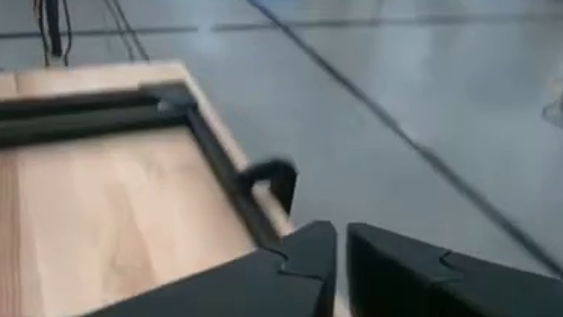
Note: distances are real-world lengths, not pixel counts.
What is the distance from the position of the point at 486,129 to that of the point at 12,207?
2434mm

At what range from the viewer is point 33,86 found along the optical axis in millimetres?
619

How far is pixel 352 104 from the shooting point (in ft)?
8.176

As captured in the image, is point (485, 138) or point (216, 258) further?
point (485, 138)

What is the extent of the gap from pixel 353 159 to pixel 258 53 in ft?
3.411

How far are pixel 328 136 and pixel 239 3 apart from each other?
1622 mm

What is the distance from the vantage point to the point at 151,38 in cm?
276.1

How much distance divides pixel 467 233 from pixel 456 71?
59.45 inches

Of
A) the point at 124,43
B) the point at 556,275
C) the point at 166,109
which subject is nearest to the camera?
the point at 166,109

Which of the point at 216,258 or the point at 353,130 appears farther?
the point at 353,130

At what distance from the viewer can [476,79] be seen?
2.981m

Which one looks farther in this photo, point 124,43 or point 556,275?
point 124,43

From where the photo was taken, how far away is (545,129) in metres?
2.596

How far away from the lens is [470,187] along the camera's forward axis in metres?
2.061

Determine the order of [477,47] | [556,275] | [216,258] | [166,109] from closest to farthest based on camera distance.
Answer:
1. [216,258]
2. [166,109]
3. [556,275]
4. [477,47]

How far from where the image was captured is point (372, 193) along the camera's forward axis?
1.932 meters

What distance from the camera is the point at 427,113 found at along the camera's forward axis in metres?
2.537

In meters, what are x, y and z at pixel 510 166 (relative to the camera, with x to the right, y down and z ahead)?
(1.071, 0.039, 2.241)

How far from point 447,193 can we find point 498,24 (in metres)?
2.479

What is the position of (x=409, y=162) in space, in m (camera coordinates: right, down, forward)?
(0.570, 0.017, 2.150)

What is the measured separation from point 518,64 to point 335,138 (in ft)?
6.000

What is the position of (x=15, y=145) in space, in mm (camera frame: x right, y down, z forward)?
(-284, -14, 529)

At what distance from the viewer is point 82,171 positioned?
1.684ft
